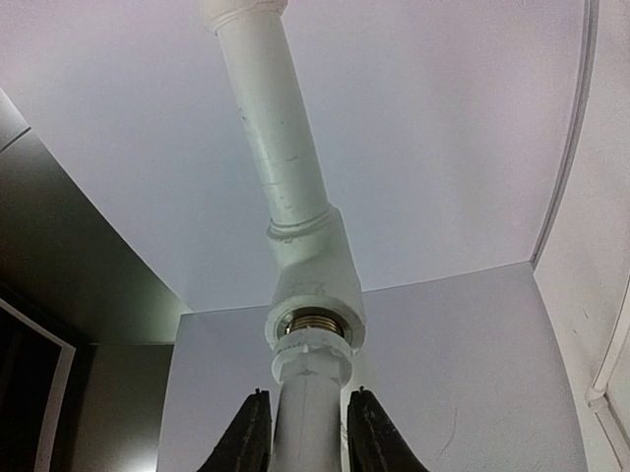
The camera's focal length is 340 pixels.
Q1. Measure how far the spot at pixel (554, 214) and the spot at pixel (247, 355) are from each other. (in inches) Reply in plain English.
A1. That's roughly 30.9 inches.

Q2. I'd like to know how much farther the spot at pixel (40, 304) is than the spot at pixel (546, 322) from where the camera is. (in inches) Reply in plain English.
A2. 19.0 inches more distance.

Q3. The spot at pixel (296, 442) — depth, in inches? Reply in plain English.
A3. 2.9 inches from the camera.

Q4. Checking: how far is the spot at pixel (554, 214) from my camera right now, in inches? Reply in plain English.
A4. It's roughly 22.2 inches from the lens.

Q5. Going by depth from the camera, is the spot at pixel (130, 321) the nearer one relative to the spot at pixel (247, 355)?
A5. No.

Q6. Give me the direct distance from the spot at pixel (296, 442) to the spot at pixel (40, 304). (in inches) Reply in plain English.
A6. Looks like 61.6 inches.

Q7. So how far away from us is the spot at pixel (210, 86) in this picture, in inches? Reply in plain English.
A7. Estimated at 17.4 inches.

